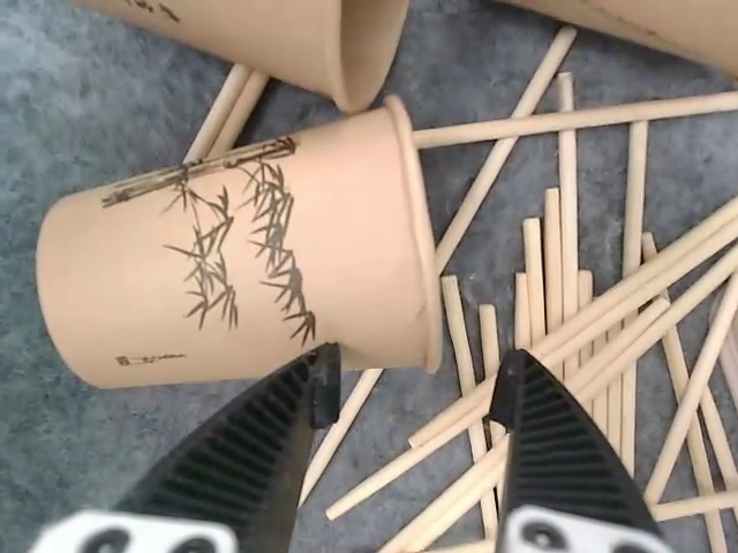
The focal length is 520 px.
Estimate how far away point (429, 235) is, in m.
0.119
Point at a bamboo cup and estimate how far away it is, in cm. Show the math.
Pixel: (201, 271)
Edge pixels: (39, 295), (430, 230)
Span in the image = √((430 − 39)² + (295 − 230)²) = 396 px
Physical span ≈ 9.9 cm
Depth = focal length × physical span ÷ span in the image = 520 × 9.9 ÷ 396 = 13.0 cm
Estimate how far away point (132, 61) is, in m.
0.161
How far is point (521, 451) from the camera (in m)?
0.095
